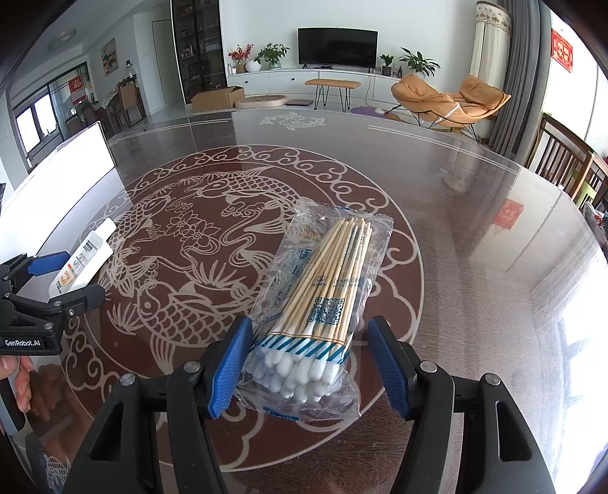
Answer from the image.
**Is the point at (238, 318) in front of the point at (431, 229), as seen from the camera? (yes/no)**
yes

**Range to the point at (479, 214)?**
The point at (479, 214) is at a depth of 0.191 m.

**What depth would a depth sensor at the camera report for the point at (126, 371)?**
The z-distance from the camera to the point at (126, 371) is 0.103 m.

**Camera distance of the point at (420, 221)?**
From the look of it, the point at (420, 221) is 0.181 m from the camera.

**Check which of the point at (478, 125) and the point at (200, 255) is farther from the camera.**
Comparing the point at (478, 125) with the point at (200, 255), the object at greater depth is the point at (478, 125).

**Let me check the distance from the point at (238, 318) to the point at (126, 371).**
A string stretched from the point at (238, 318) to the point at (126, 371) would measure 0.093 m.

